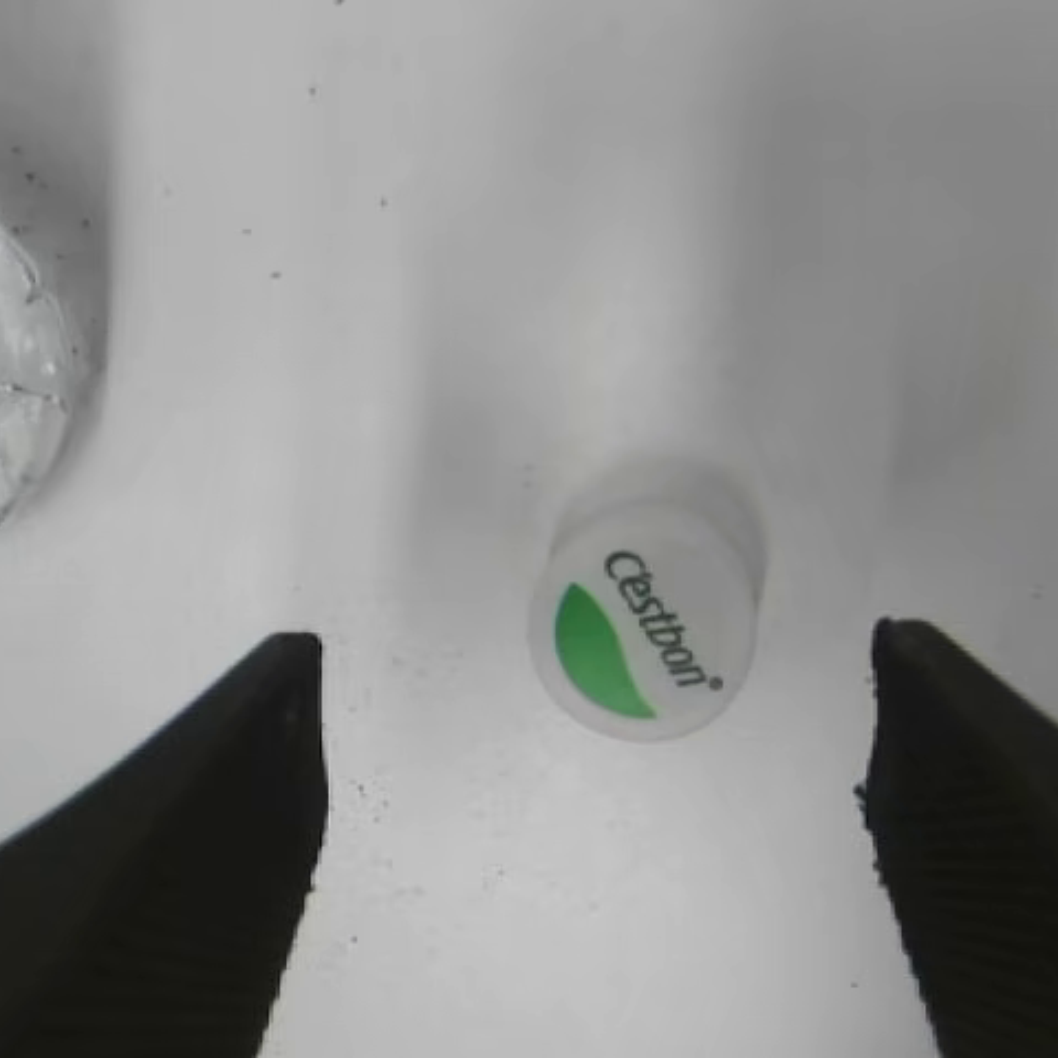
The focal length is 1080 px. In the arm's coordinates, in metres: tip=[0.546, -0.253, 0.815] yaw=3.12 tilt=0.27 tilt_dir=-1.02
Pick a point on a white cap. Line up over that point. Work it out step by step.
White cap: at (644, 600)
Spot straight below the gripper: (622, 643)
Gap right in the picture ≈ 0.003 m
Gap up in the picture ≈ 0.006 m
Picture right, in the arm's axes = (cos(yaw), sin(yaw)) = (cos(3.12), sin(3.12)) = (-1.000, 0.022)
Picture up, in the arm's axes = (-sin(yaw), cos(yaw)) = (-0.022, -1.000)
Move = gap right * picture right + gap up * picture up = 0.003 * (-1.000, 0.022) + 0.006 * (-0.022, -1.000) = (-0.003, -0.006) m
Target = tip + move = (0.546, -0.253) + (-0.003, -0.006) = (0.543, -0.259) m
Length of the move = sqrt((-0.003)^2 + (-0.006)^2) = 0.007 m
Lined up already (within 0.02 m)? 0.007 < 0.02, so yes
